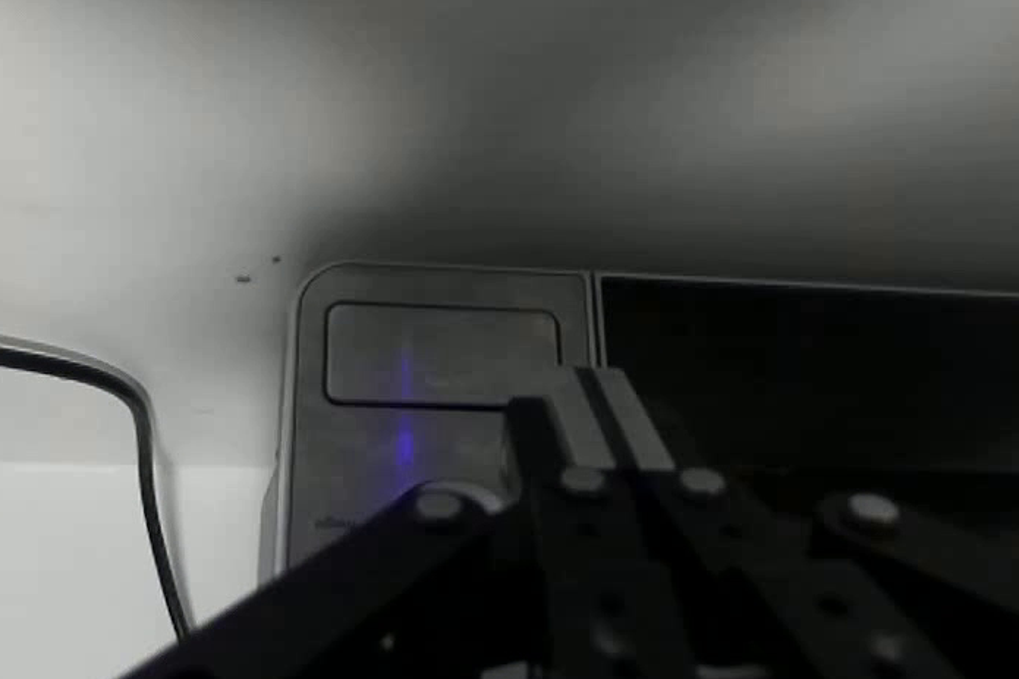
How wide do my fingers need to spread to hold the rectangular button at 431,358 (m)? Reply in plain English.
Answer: A gripper closing on the rectangular button at 431,358 needs an opening of about 0.025 m.
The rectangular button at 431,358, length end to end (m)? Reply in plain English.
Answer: The object referred to as the rectangular button at 431,358 is roughly 0.060 m long.
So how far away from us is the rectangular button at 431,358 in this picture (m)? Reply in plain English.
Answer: The distance between the lens and the rectangular button at 431,358 is 0.255 m.
